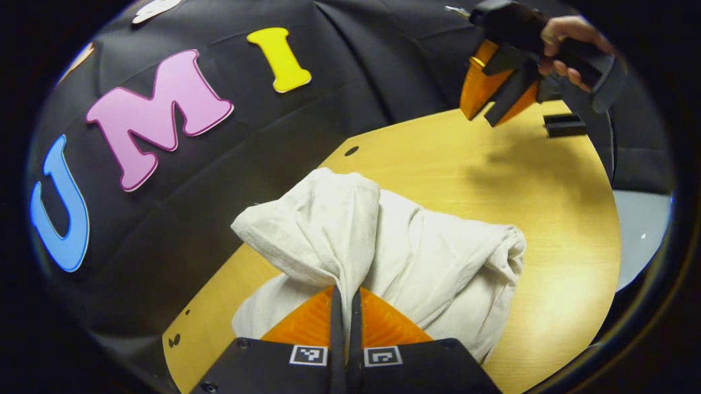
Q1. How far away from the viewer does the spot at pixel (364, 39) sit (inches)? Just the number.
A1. 26.8

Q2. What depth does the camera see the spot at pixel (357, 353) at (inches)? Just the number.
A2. 2.4

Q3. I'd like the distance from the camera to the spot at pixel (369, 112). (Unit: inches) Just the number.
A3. 33.7

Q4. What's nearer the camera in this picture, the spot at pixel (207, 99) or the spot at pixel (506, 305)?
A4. spot at pixel (506, 305)

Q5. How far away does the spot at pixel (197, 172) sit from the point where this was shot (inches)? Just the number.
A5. 16.4

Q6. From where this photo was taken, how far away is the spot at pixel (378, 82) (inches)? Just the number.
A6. 31.4

